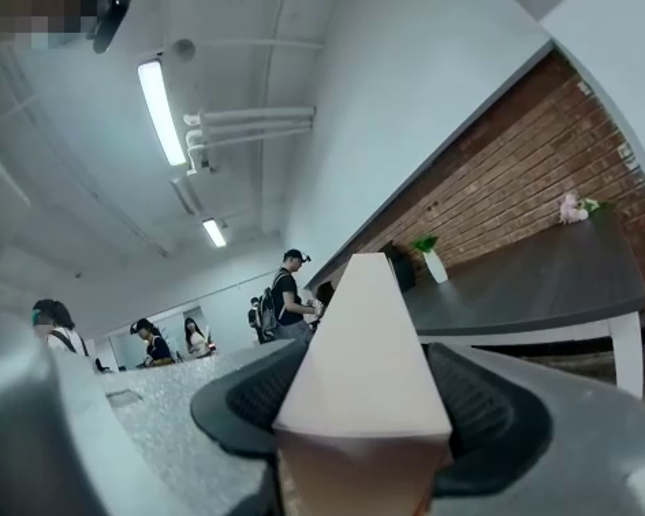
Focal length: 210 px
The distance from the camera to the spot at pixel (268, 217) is 4.934 meters.
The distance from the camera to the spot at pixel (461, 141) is 0.904 meters.
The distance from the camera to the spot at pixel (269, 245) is 5.734 meters.
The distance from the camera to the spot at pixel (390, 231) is 1.802 meters.
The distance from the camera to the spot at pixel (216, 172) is 2.469 meters.
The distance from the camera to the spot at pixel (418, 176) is 1.294 meters.
